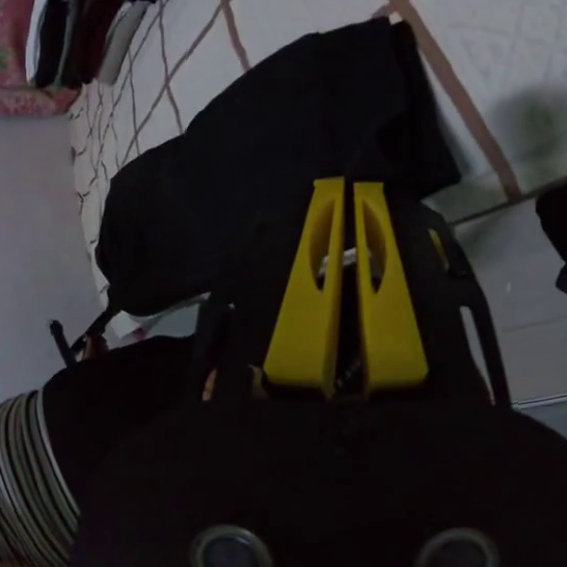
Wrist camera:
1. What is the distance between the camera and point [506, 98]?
around 16.2cm
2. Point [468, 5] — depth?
around 14.0cm
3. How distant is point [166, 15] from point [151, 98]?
around 22.8cm
